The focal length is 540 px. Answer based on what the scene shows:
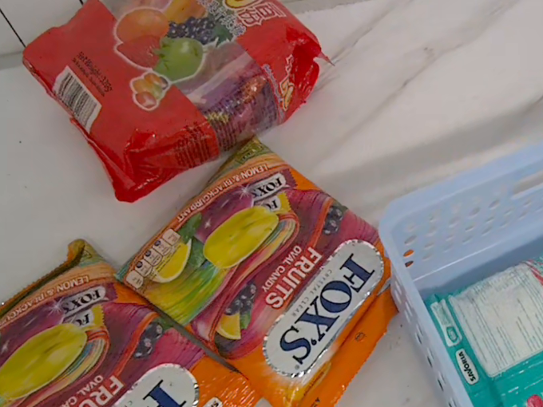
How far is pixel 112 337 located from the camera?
338 millimetres

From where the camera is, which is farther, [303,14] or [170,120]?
[303,14]

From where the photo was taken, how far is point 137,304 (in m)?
0.353

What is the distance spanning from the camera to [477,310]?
30.9cm

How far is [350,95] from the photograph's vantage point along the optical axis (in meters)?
0.437

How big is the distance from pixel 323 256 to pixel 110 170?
14.5 centimetres

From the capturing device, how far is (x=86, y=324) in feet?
1.133

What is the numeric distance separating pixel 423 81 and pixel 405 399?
0.800 feet

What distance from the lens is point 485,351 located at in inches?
11.66

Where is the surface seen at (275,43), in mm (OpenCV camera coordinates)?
(8, -98, 379)

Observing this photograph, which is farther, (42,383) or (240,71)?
(240,71)

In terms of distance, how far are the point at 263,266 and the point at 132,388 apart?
0.323ft

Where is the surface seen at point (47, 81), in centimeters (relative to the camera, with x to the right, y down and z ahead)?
(-14.2, -7.3, 41.0)

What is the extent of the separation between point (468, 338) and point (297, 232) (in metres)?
0.126

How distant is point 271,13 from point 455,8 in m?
0.183

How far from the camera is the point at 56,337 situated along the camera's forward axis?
342 mm

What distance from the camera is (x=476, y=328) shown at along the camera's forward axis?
305 millimetres

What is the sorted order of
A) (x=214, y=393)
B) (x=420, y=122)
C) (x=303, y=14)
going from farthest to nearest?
(x=303, y=14) > (x=420, y=122) > (x=214, y=393)

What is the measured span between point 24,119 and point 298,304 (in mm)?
260

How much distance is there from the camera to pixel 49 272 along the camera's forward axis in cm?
39.3

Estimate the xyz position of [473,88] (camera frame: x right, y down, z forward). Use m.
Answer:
(0.168, -0.088, 0.429)

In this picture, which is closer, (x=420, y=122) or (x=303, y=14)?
(x=420, y=122)

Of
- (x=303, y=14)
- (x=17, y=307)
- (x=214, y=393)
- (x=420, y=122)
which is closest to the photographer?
(x=214, y=393)
